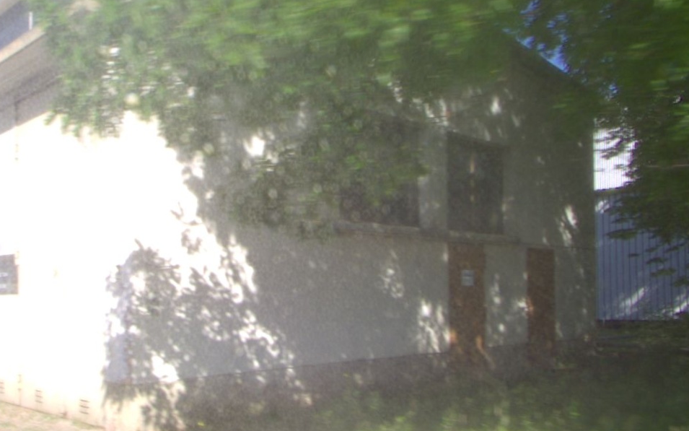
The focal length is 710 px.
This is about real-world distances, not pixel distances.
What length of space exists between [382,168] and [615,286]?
2048 centimetres

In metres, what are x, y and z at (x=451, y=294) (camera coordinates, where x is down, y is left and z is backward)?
(1.05, -1.41, -10.00)

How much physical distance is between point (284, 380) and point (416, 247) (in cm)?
281

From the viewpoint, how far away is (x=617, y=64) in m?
3.65

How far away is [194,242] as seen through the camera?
667cm

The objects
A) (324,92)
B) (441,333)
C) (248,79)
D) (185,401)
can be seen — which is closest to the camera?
(248,79)

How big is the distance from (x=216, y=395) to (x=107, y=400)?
1.08 metres

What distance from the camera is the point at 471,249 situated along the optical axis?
34.3 ft

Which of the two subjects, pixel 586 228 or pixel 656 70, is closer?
pixel 656 70

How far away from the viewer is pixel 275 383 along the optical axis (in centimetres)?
736

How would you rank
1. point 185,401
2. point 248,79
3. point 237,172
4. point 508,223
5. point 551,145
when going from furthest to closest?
1. point 551,145
2. point 508,223
3. point 185,401
4. point 237,172
5. point 248,79

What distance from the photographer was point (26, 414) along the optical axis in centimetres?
745

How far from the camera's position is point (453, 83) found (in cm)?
303

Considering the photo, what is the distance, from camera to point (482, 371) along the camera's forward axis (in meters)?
10.5

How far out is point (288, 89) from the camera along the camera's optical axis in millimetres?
3029

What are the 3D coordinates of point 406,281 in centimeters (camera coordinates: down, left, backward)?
(81, -76, -926)

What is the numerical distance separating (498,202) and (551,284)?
1668 mm

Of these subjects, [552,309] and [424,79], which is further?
[552,309]

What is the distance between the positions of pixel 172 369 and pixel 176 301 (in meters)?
0.61

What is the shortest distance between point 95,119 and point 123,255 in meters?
2.73

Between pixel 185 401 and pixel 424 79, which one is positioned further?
pixel 185 401

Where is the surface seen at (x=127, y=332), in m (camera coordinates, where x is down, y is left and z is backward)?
(1.00, 1.94, -6.10)

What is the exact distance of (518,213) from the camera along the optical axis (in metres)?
11.6
